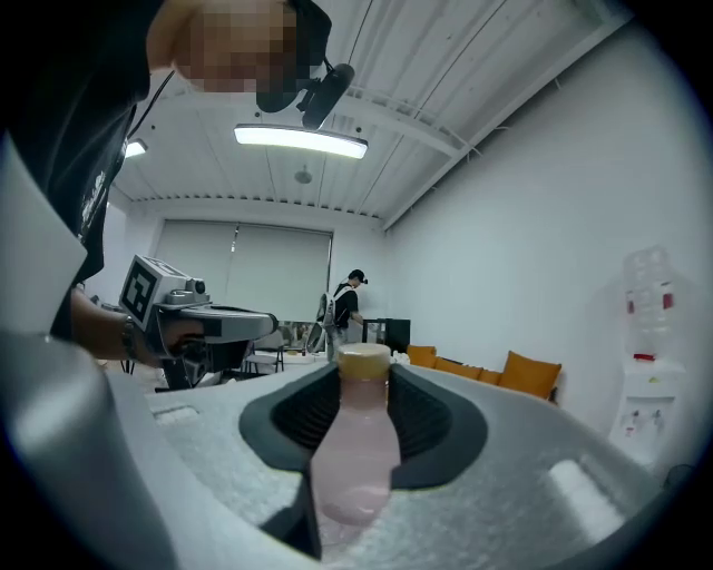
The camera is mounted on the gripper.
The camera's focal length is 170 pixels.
Q: From the camera's point of view, which is nearer: the spot at (373, 160) or the spot at (480, 333)?
A: Should be the spot at (480, 333).
Q: Tell me the distance from the camera to the spot at (490, 294). No need to be exact.
A: That's 1.3 metres.
Q: what depth is the spot at (466, 246) at
No need to be exact.
A: About 1.6 metres.
Q: distance from camera to the spot at (213, 255)? No need to be exact.
A: I'd say 2.5 metres.
Q: The spot at (475, 228) is how far from the camera? No need to be exact.
A: Approximately 1.5 metres.
